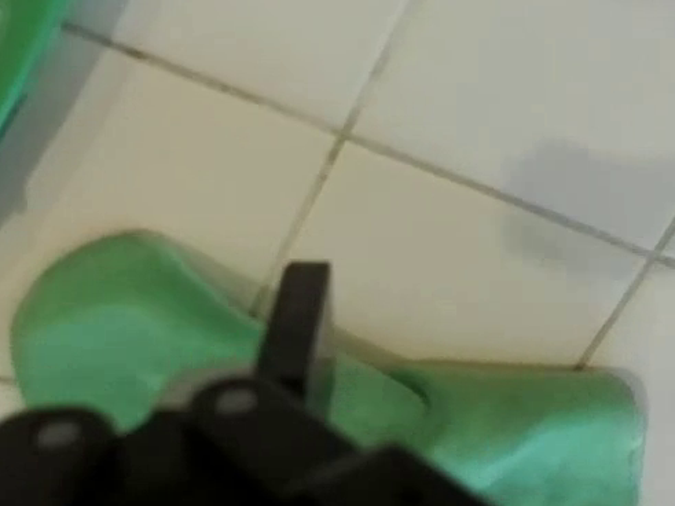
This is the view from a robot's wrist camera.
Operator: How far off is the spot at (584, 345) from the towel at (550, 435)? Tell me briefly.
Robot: Around 32 mm.
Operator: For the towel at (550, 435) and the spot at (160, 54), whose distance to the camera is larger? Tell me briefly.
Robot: The towel at (550, 435), I'd say.
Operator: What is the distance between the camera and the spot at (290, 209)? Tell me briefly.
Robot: Estimated at 293 mm.
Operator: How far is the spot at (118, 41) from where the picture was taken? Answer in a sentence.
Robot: It's 262 mm away.
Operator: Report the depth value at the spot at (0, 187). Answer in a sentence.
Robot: The spot at (0, 187) sits about 279 mm away.
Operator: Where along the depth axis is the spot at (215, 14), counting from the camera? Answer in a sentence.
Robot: It's 261 mm away.
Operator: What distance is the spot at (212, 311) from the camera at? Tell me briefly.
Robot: Looks like 293 mm.
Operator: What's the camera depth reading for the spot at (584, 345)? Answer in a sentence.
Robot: I'd estimate 334 mm.
